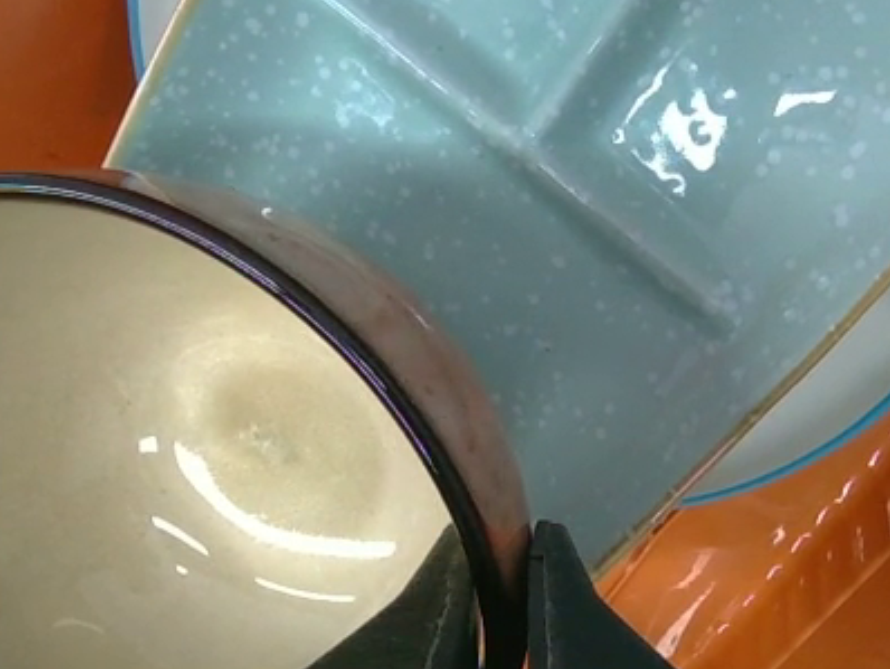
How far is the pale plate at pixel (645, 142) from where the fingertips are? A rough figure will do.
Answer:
8 cm
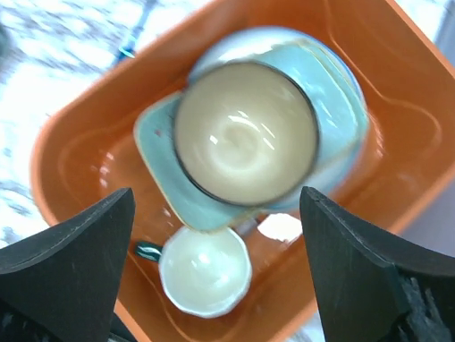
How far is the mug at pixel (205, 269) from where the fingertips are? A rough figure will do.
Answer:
19 cm
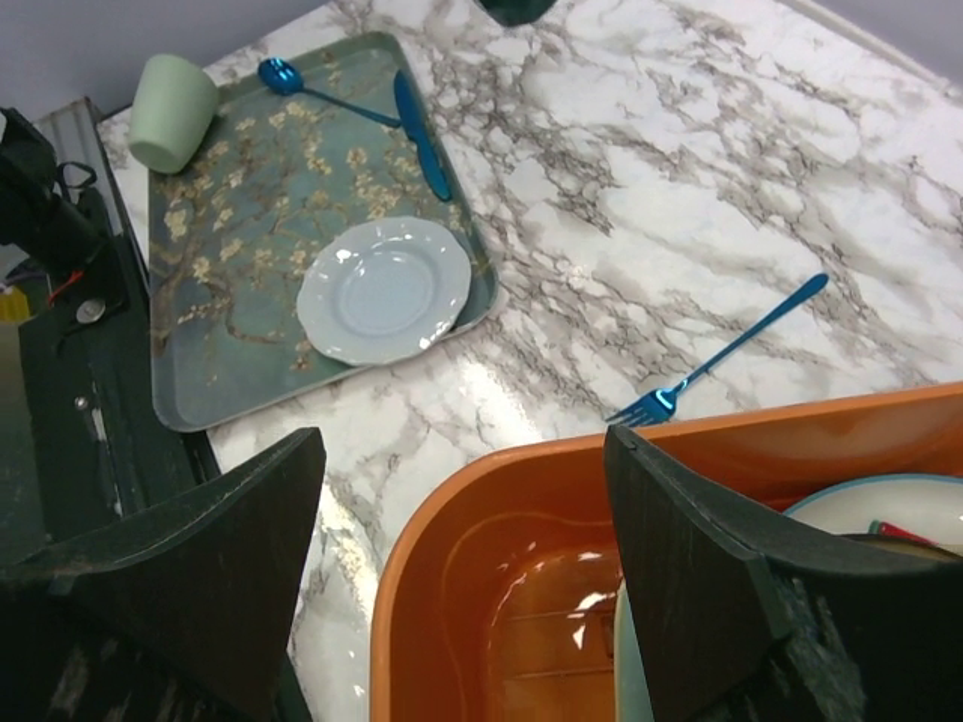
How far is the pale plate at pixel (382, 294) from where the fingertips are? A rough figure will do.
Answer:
37 cm
